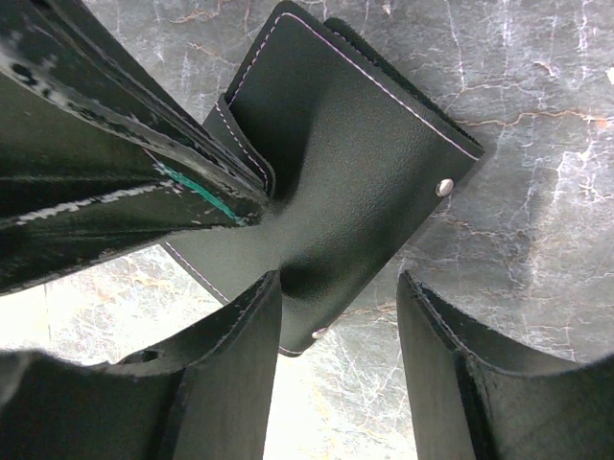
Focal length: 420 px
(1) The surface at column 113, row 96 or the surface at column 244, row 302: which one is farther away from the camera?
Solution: surface at column 244, row 302
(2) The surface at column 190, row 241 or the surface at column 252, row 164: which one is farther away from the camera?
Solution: surface at column 190, row 241
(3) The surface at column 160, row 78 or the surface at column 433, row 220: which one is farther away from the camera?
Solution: surface at column 160, row 78
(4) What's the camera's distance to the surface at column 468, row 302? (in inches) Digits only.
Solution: 5.7
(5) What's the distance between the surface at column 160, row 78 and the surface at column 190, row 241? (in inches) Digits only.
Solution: 2.7
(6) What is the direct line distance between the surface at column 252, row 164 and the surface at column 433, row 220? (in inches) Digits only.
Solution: 2.6
